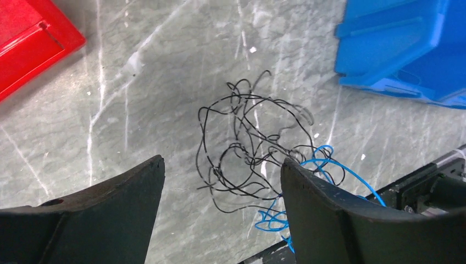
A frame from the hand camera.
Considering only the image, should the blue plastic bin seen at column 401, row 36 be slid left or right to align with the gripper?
Left.
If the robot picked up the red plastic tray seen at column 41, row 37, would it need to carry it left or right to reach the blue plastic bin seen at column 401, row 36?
Right.
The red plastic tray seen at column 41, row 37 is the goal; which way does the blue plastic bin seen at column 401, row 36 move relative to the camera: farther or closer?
Closer.
